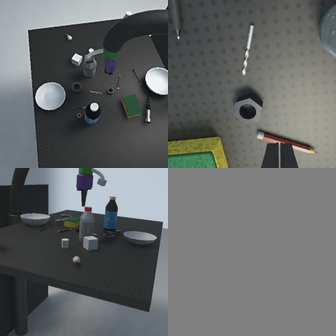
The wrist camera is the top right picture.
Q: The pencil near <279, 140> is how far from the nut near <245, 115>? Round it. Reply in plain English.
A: It comes to 6 cm.
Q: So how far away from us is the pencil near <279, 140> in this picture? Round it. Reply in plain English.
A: Close to 26 cm.
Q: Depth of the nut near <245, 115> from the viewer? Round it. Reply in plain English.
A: Maybe 25 cm.
